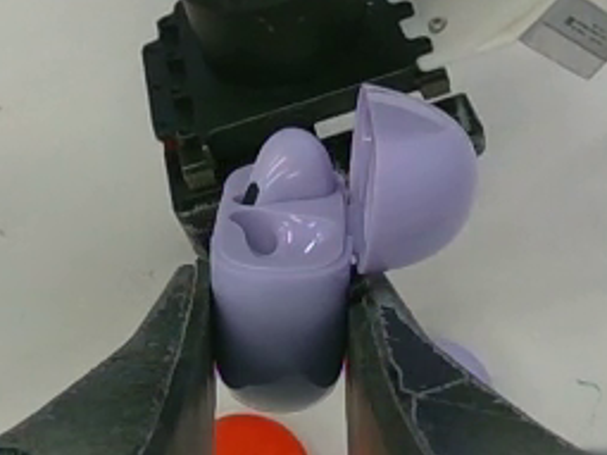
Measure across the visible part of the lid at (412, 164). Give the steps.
True span ≈ 2.4 cm
Edge pixels: (409, 262), (415, 98)
Span in the image = √((415 − 409)² + (262 − 98)²) = 164 px
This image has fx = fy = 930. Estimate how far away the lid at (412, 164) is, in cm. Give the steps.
Depth = focal length × true span ÷ span in the image = 930 × 2.4 ÷ 164 = 13.6 cm
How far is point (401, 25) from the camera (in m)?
0.290
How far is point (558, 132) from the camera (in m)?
0.427
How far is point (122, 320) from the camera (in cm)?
36.7
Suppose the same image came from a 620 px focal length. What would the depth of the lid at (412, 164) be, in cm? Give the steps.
Depth = focal length × true span ÷ span in the image = 620 × 2.4 ÷ 164 = 9.1 cm
